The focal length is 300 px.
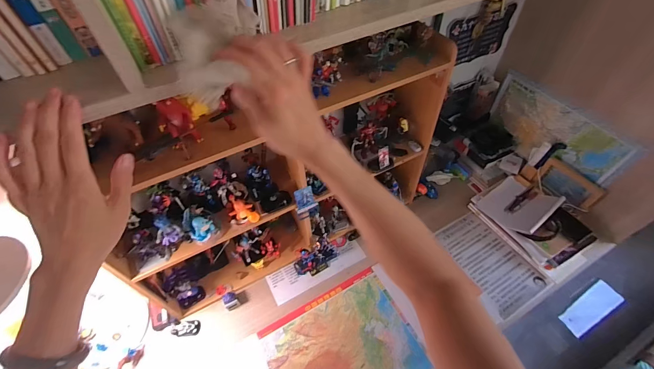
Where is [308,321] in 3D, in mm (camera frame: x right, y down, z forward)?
(-50, 372, 825)

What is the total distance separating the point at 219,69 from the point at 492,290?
35.12 inches

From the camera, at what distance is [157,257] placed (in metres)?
0.648

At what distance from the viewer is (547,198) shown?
941 mm

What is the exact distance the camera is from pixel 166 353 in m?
0.785

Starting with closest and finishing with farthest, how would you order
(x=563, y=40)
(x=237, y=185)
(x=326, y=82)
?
(x=326, y=82) → (x=237, y=185) → (x=563, y=40)

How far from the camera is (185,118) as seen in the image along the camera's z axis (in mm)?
498

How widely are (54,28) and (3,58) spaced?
0.196 feet

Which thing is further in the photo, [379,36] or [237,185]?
[237,185]

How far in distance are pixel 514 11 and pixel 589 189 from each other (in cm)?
56.9

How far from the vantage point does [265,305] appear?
2.802 feet

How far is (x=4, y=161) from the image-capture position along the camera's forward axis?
0.279 metres

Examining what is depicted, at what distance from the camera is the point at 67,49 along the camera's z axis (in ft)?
1.127

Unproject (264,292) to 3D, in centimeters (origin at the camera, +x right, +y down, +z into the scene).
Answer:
(-17.9, 31.2, 87.5)

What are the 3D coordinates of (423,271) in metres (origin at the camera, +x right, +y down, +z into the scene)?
(0.113, 0.102, 0.355)

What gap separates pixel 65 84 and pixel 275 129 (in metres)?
0.253

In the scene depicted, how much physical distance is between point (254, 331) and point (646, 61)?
45.85 inches

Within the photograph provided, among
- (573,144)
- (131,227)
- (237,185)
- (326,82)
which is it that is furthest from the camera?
(573,144)

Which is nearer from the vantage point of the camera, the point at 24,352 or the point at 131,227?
the point at 24,352

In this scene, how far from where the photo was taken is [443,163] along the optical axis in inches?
43.03

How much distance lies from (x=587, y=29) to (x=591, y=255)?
2.029ft

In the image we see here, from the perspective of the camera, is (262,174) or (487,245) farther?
(487,245)

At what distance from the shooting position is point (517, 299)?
0.832 m
